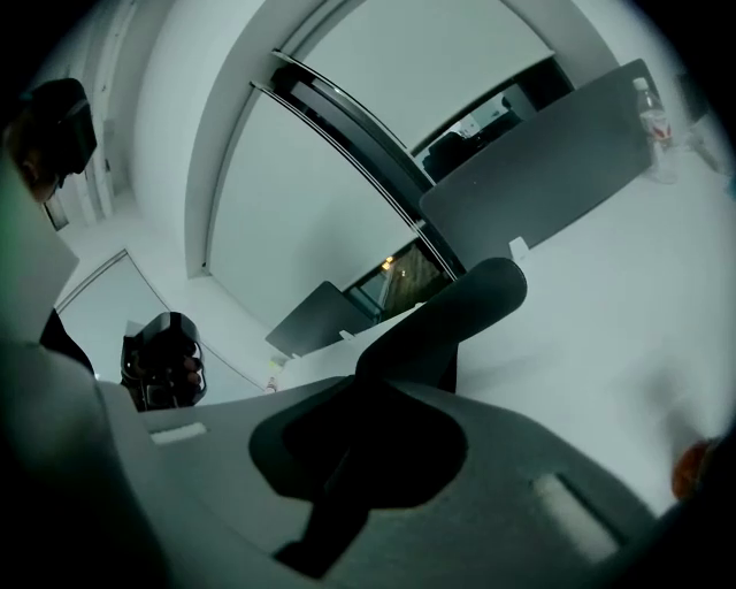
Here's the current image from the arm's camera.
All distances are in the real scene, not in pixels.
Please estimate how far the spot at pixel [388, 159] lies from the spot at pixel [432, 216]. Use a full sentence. Going straight from the spot at pixel [388, 159] to the spot at pixel [432, 216] covers 34.4 cm.
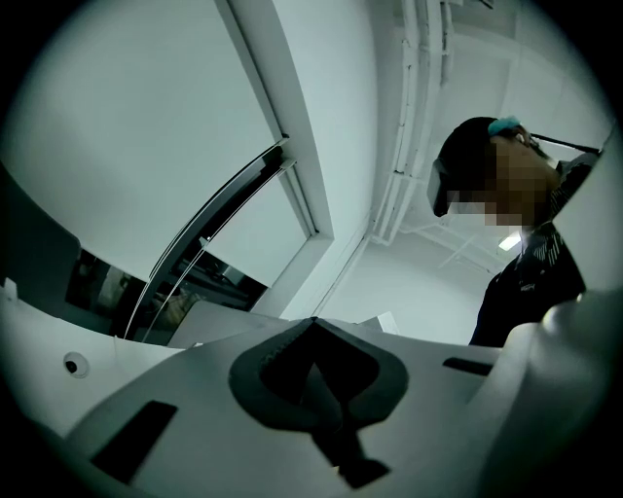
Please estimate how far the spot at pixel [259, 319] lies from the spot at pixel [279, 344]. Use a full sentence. Going straight from the spot at pixel [259, 319] to the spot at pixel [279, 344] covers 89.2 cm.
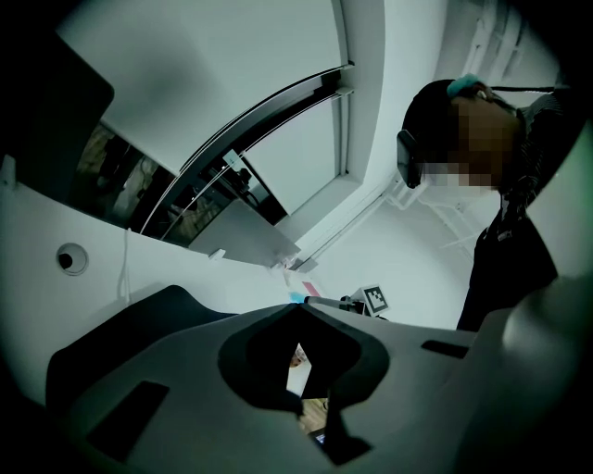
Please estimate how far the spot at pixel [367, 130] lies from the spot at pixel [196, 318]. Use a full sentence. Going straight from the spot at pixel [367, 130] to the spot at pixel [196, 318] covers 138.8 cm.
